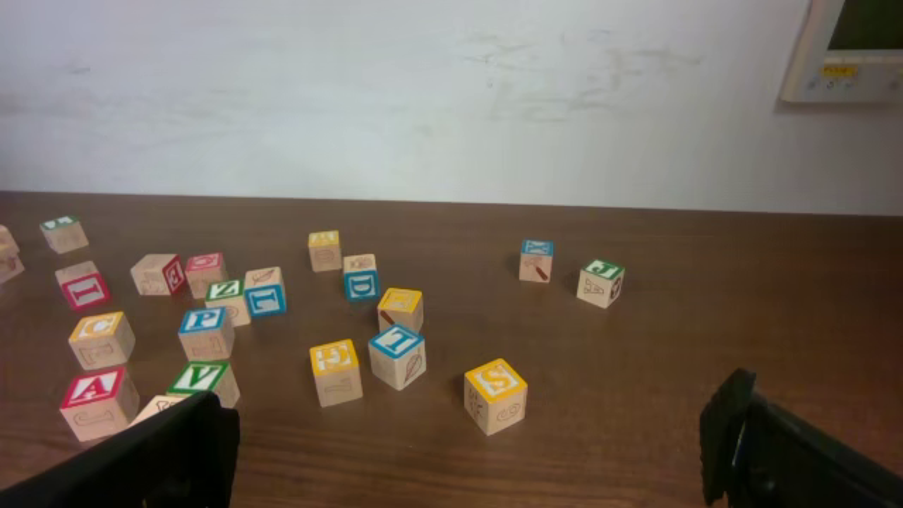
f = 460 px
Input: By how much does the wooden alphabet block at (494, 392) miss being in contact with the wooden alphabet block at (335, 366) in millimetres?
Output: 73 millimeters
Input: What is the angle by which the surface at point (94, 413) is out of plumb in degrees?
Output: 2 deg
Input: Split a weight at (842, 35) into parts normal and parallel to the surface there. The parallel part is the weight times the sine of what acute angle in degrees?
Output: 90 deg
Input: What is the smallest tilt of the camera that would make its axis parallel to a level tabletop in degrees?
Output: 29 deg
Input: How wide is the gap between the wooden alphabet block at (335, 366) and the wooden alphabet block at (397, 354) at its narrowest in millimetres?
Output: 10 millimeters
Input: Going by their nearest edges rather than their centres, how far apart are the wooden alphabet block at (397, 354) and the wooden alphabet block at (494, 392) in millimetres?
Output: 46 millimeters
